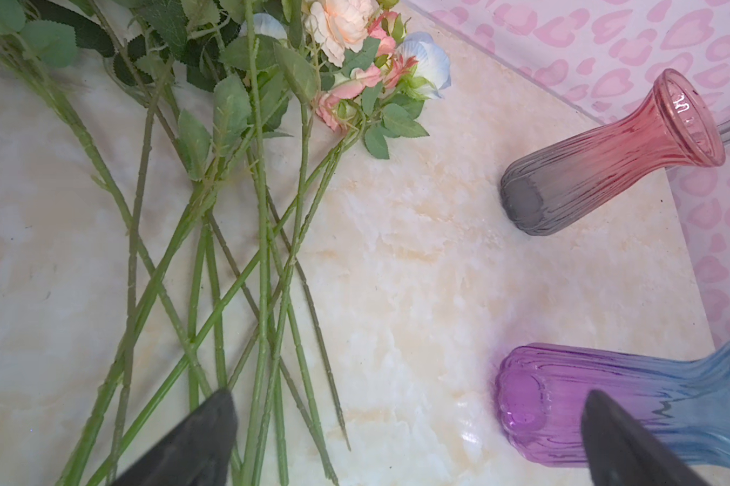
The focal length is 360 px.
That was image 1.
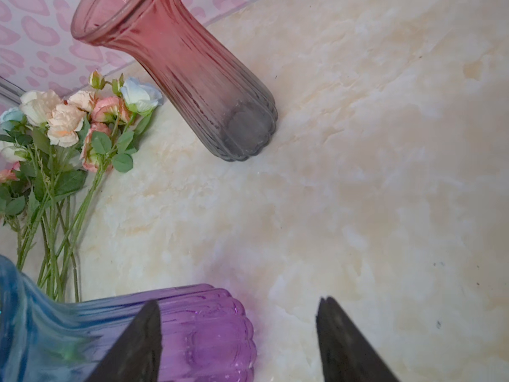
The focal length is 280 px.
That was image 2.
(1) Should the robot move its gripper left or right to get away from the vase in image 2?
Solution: right
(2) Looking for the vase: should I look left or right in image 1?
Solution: right
